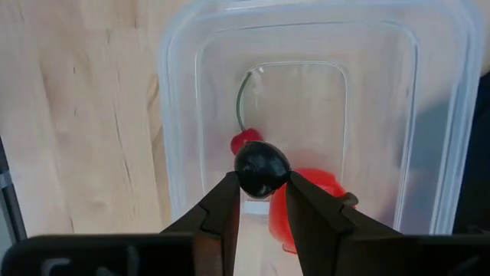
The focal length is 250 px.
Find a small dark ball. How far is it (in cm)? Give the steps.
Location: (261, 169)
Edge pixels: (242, 146), (277, 188)
Apparent span = √((277 − 242)² + (188 − 146)²) = 55 px
True span ≈ 2.4 cm
Distance from the camera = focal length × true span / apparent span = 250 × 2.4 / 55 = 10.9 cm
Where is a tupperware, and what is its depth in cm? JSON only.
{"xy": [307, 115], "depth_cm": 18.1}
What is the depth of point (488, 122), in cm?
15.6
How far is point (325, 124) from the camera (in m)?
0.181
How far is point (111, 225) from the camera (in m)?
0.237
